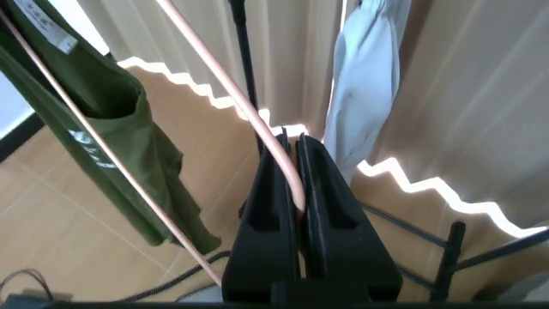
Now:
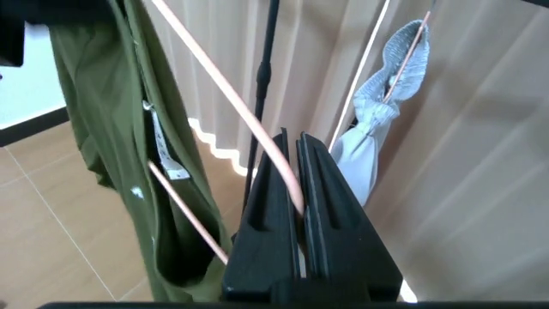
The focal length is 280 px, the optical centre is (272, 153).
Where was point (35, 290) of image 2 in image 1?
[91, 278]
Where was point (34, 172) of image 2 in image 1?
[47, 173]
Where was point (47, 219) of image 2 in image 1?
[76, 214]
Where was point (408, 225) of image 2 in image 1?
[439, 127]
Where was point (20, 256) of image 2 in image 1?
[66, 253]
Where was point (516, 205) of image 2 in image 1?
out of view
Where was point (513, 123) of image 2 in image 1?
out of view
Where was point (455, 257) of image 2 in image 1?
[496, 148]
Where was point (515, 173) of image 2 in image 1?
out of view
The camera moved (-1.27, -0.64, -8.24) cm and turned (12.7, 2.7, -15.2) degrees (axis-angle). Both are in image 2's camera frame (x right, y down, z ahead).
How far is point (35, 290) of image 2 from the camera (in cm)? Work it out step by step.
In image 1: (91, 278)
Lens distortion: small
Corrected for the turn = (91, 278) rotated by (-12.7, -2.7, 15.2) degrees = (9, 302)
Disparity in x = 9 - 35 = -26 px
Pixels from centre = 9 - 272 = -263 px
Depth = (focal length × move right - pixels from centre × move ahead) / disparity = (280 × (-1.27) - (-263) × (-8.24)) / (-26) = (-355.6 - 2167.12) / (-26) = -2522.72 / (-26) = 97.0 cm
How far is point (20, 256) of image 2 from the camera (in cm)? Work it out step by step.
In image 1: (66, 253)
Lens distortion: small
Corrected for the turn = (66, 253) rotated by (-12.7, -2.7, 15.2) degrees = (-6, 265)
Disparity in x = -6 - 20 = -26 px
Pixels from centre = -6 - 272 = -278 px
Depth = (focal length × move right - pixels from centre × move ahead) / disparity = (280 × (-1.27) - (-278) × (-8.24)) / (-26) = (-355.6 - 2290.72) / (-26) = -2646.32 / (-26) = 101.8 cm
